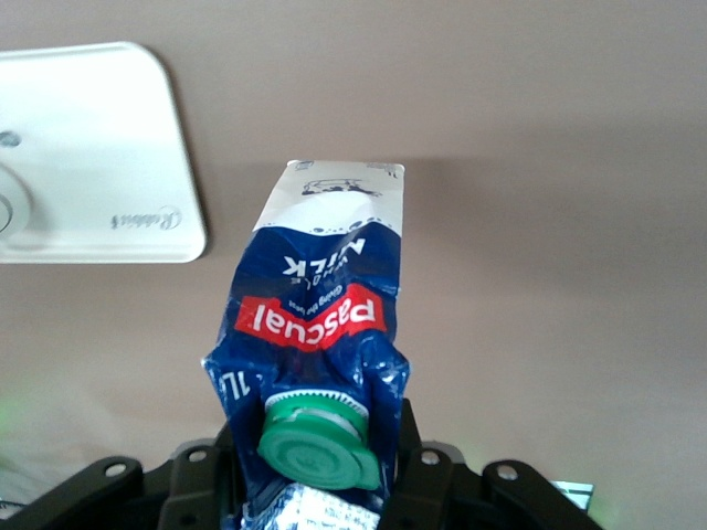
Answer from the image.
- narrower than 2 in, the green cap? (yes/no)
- Yes.
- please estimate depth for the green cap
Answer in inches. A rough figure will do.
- Somewhere near 5 in.
